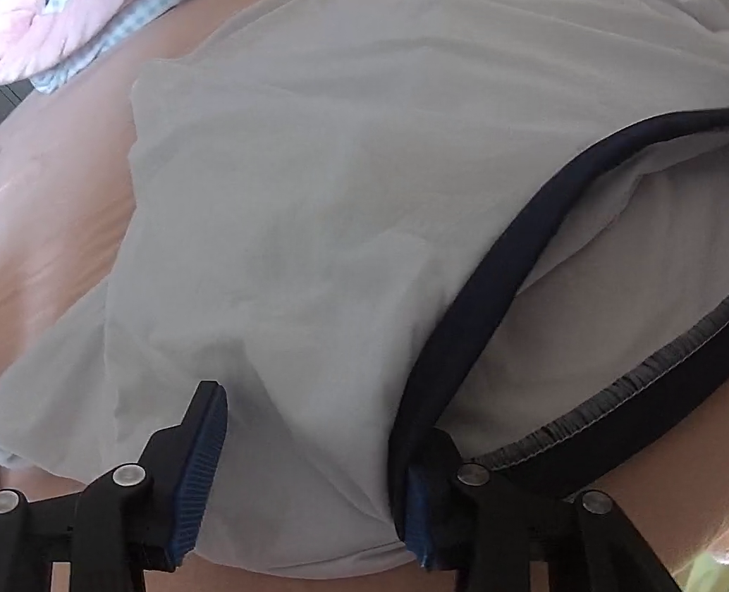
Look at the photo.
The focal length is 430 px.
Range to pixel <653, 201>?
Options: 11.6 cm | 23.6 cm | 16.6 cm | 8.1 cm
11.6 cm

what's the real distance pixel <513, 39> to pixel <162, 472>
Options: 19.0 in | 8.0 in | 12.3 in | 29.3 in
8.0 in

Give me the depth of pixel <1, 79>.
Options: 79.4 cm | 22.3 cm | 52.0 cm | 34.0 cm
52.0 cm

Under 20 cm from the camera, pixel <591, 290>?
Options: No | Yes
Yes

